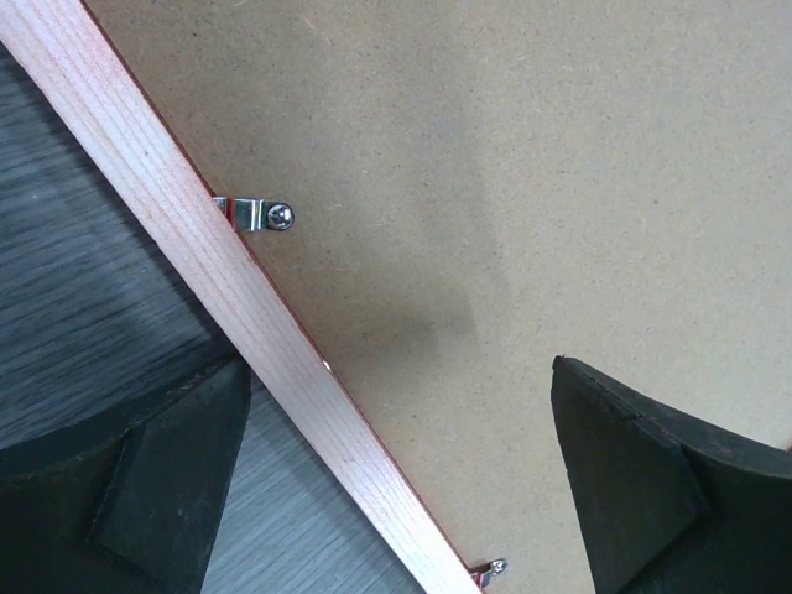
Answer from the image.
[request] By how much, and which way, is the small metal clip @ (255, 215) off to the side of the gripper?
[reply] left 0.037 metres
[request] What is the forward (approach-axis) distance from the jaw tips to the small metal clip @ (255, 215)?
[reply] 0.025 metres
